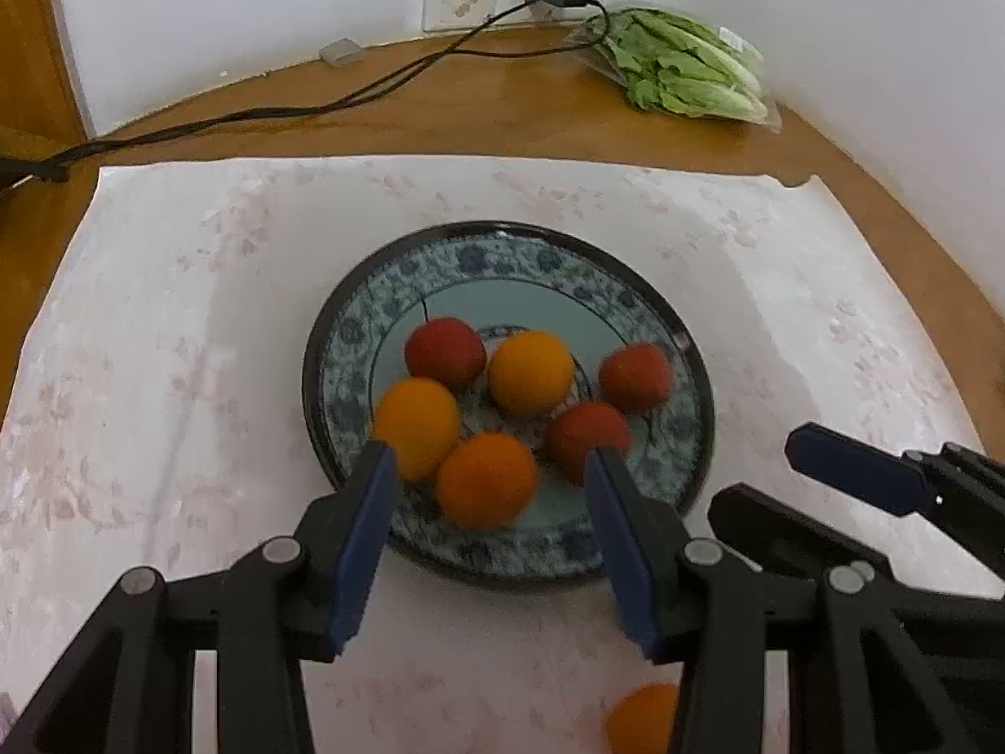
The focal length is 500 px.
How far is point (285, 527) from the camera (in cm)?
16.5
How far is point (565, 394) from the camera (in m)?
0.193
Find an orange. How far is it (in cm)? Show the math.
Pixel: (415, 419)
Opposite edges: (384, 394), (445, 455)
Size in pixels = √((445 − 384)² + (455 − 394)²) = 86 px
Real size ≈ 3.0 cm
Distance from the camera = focal length × real size ÷ size in pixels = 500 × 3.0 ÷ 86 = 17.4 cm
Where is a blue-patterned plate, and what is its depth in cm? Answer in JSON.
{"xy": [506, 279], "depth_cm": 24.9}
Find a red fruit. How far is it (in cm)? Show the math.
Pixel: (447, 352)
Opposite edges: (409, 337), (485, 367)
Size in pixels = √((485 − 409)² + (367 − 337)²) = 82 px
Real size ≈ 3.2 cm
Distance from the camera = focal length × real size ÷ size in pixels = 500 × 3.2 ÷ 82 = 19.5 cm
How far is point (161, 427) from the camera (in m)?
0.176
